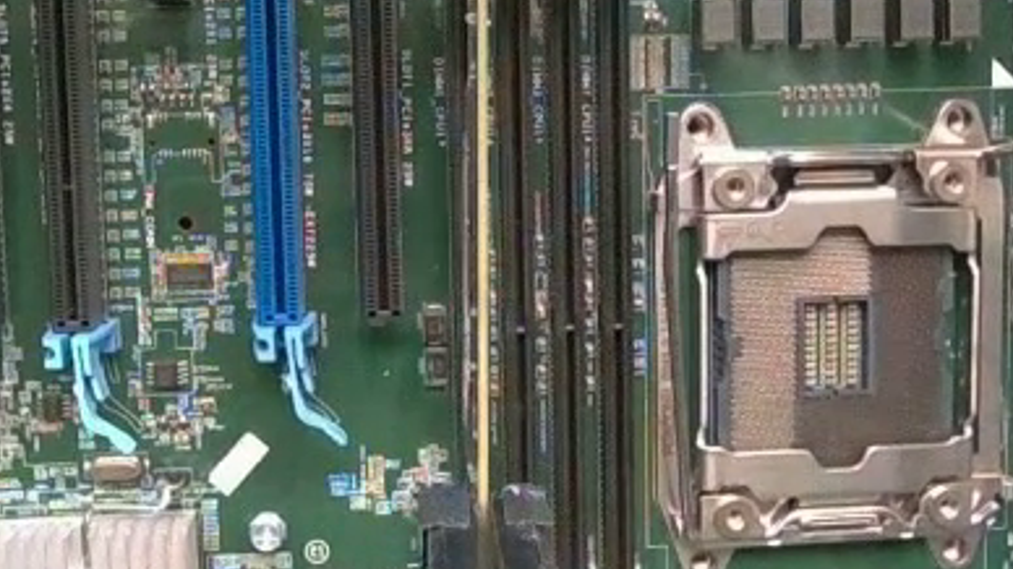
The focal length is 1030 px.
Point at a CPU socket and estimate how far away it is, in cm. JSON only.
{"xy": [831, 280], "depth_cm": 21.6}
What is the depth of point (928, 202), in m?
0.215
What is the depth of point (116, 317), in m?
0.212
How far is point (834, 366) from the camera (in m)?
0.217
